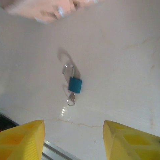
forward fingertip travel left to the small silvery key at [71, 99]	0.14 m
